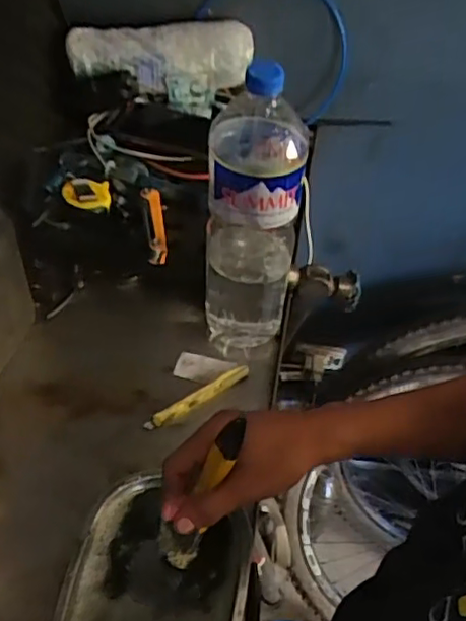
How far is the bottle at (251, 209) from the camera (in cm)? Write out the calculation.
Endpoints: (268, 60), (232, 358)
Real size ≈ 30.5 cm
Size in the image = √((268 - 232)² + (358 - 60)²) = 300 px
Focal length ≈ 620 px
Distance = focal length · real size / size in the image = 620 · 30.5 / 300 = 63.0 cm
